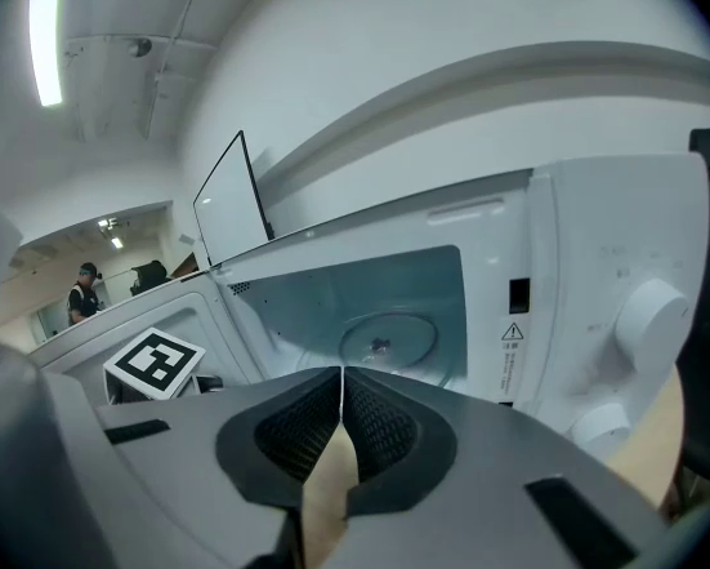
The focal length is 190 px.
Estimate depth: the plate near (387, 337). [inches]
13.8 in.
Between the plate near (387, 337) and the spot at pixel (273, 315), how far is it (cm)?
21.1 cm.
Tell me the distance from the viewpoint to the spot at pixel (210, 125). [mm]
1219 mm.
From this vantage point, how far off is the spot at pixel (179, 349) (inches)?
7.9 in.
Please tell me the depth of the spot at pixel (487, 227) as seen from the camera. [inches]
3.5 in.
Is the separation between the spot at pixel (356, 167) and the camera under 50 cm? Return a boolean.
False
